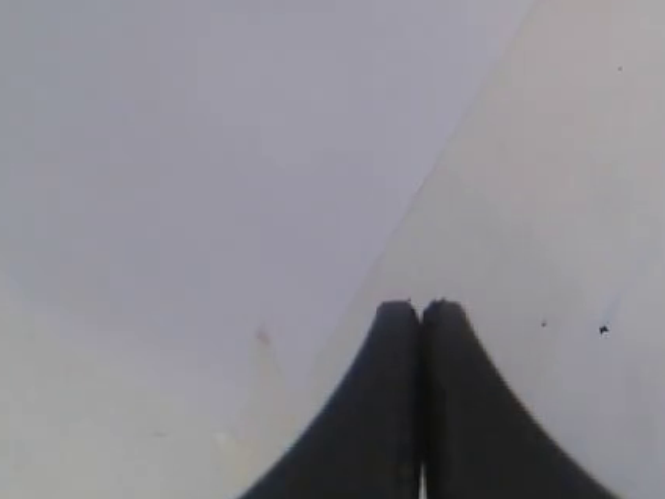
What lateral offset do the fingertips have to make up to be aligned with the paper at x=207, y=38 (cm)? Maybe 5 cm left.
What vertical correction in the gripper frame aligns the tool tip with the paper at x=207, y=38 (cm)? The gripper should go 3 cm up.
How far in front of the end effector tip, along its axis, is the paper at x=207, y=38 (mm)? 94 mm more.
